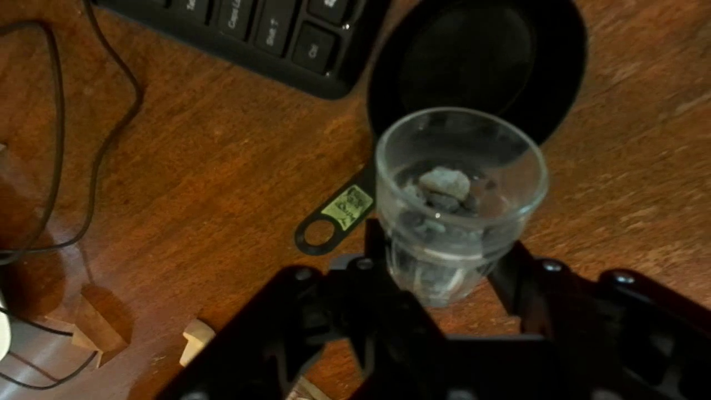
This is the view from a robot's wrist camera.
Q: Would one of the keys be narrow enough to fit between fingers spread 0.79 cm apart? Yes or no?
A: No
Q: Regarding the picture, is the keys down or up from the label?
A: Up
